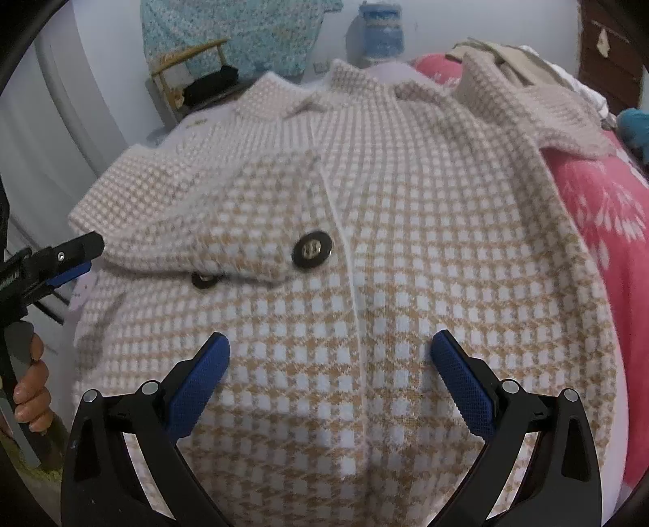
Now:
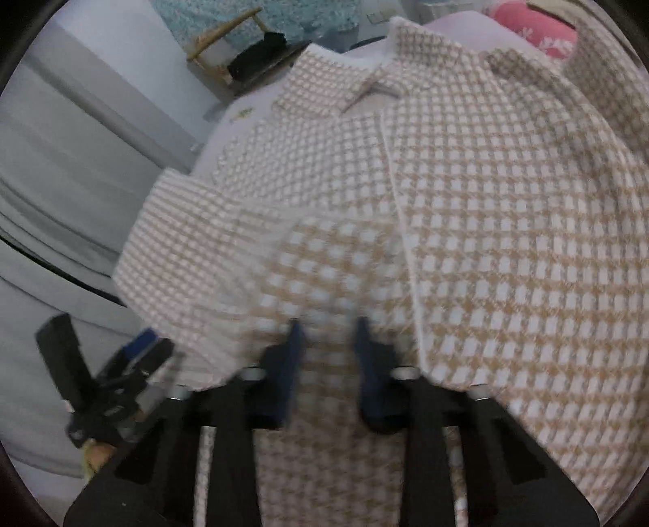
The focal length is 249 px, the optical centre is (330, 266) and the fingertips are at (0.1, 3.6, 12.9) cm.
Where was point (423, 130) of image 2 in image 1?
[339, 127]
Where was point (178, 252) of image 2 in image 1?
[139, 195]
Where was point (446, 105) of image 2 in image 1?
[358, 115]
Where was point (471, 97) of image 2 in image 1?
[376, 111]
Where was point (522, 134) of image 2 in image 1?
[407, 127]
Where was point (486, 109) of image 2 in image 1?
[385, 116]
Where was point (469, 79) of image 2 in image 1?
[377, 101]
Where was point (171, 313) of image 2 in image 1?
[125, 235]
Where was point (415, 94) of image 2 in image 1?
[337, 109]
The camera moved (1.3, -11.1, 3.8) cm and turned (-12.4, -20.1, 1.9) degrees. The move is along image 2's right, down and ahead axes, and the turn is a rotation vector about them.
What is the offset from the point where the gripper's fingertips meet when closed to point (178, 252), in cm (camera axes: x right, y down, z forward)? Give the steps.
Match in image 1: (139, 195)
Lens distortion: too large to triangulate
Estimated depth ≈ 21.3 cm
Right of the camera ≈ -15.1 cm
Down from the camera ≈ -1.4 cm
From the fingertips = (right, down, depth) − fingertips = (-15.1, -1.4, 21.3) − (0.1, 3.6, 12.9) = (-15.2, -5.0, 8.4) cm
Would the fingertips close on that exact spot? no
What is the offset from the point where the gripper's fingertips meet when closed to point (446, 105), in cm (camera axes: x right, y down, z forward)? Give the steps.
Match in image 1: (358, 115)
Lens distortion: large, but it has little effect on this depth
With the camera's turn undone = (358, 115) rotated by (12.4, 20.1, -1.9) degrees = (462, -1)
Disparity in y = -1 − 105 = -106 px
Pixels from centre = -1 − 266 = -267 px
Depth = (focal length × move down − pixels from centre × move ahead) / disparity = (249 × (-11.1) − (-267) × 3.8) / (-106) = (-2763.9 − (-1014.6)) / (-106) = -1749.3 / (-106) = 16.5 cm
Right of the camera ≈ 10.0 cm
Down from the camera ≈ -14.0 cm
From the fingertips = (right, down, depth) − fingertips = (10.0, -14.0, 16.5) − (0.1, 3.6, 12.9) = (9.9, -17.6, 3.6) cm
Would the fingertips close on that exact spot? no
